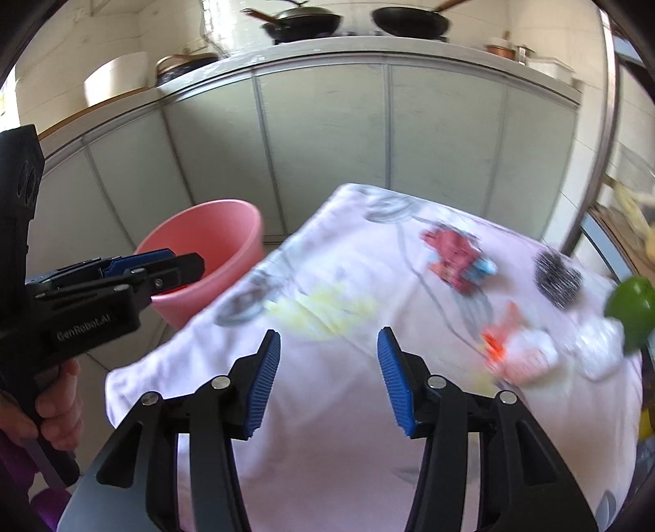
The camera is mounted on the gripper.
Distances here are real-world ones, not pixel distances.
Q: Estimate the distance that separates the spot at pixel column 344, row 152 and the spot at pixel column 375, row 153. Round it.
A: About 4 in.
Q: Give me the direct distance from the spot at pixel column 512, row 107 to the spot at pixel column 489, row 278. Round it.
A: About 29 in.
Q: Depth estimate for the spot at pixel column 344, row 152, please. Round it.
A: About 30 in.
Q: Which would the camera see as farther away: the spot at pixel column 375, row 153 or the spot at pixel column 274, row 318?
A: The spot at pixel column 375, row 153.
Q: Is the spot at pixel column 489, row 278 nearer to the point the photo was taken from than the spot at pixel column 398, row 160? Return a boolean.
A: True
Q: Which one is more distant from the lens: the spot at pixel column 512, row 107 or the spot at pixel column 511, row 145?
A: The spot at pixel column 511, row 145.
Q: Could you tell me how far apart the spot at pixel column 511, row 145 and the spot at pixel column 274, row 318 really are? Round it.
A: About 36 in.
